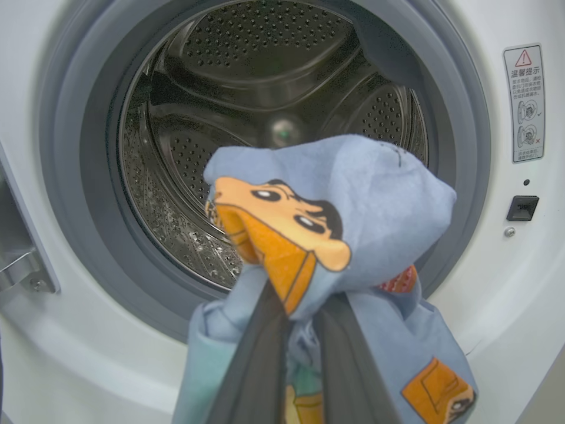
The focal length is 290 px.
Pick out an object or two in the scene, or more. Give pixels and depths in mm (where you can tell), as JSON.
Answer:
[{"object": "shiny steel drum", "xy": [252, 76]}, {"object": "grey rubber seal", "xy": [70, 176], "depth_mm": 207}]

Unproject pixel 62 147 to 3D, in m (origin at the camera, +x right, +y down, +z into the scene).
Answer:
(-0.143, -0.042, 0.197)

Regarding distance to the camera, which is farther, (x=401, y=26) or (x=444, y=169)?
(x=444, y=169)

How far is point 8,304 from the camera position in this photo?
0.24 metres

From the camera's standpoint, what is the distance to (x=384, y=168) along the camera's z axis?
9.0cm

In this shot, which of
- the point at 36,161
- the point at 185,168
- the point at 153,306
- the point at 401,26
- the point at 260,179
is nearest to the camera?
the point at 260,179

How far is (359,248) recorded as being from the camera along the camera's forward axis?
78 mm

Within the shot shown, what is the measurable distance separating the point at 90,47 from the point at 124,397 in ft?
0.97

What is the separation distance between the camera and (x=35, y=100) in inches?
7.32

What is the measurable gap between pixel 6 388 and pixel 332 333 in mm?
370

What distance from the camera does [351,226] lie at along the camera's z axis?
0.08 m

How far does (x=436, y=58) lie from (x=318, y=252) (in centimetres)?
17.0

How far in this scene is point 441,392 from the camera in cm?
10.1

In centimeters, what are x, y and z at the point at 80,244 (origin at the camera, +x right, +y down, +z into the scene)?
(-15.0, 2.4, 22.9)

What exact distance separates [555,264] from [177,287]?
342 mm

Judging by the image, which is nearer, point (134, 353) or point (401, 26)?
point (401, 26)

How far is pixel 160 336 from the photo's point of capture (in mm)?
276

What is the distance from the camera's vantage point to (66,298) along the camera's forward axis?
255 mm
